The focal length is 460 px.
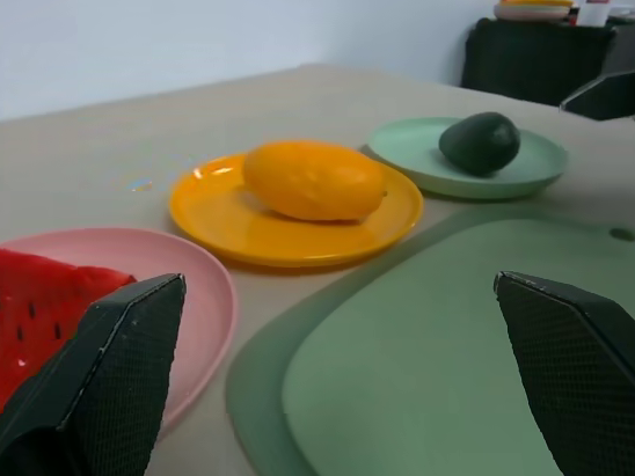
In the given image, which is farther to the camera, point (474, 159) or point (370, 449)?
point (474, 159)

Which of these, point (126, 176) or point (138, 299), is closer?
point (138, 299)

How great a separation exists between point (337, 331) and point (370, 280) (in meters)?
0.05

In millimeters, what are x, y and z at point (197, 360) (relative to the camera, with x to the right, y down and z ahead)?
(-57, 59, 215)

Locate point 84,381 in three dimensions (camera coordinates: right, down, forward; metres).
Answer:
(-0.031, 0.019, 0.058)

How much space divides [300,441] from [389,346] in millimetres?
70

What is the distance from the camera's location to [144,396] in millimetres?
76

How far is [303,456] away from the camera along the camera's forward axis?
0.17m

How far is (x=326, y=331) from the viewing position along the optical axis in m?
0.23

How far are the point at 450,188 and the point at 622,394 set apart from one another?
0.33 metres

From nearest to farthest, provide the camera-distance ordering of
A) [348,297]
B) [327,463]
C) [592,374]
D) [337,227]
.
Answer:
[592,374], [327,463], [348,297], [337,227]

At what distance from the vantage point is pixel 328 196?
318 millimetres

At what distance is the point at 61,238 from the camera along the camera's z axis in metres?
0.29

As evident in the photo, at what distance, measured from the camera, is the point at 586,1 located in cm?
106.7

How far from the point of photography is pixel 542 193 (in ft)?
1.33

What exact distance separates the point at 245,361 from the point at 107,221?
0.665 ft

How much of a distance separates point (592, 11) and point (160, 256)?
1.20 m

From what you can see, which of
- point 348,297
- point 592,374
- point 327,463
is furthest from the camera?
point 348,297

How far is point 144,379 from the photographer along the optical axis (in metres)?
0.08

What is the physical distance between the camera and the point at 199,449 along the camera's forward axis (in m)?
0.17

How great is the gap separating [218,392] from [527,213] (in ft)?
0.94

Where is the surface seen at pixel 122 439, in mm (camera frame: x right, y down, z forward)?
(-30, 31, 67)

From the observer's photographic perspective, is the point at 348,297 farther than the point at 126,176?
No
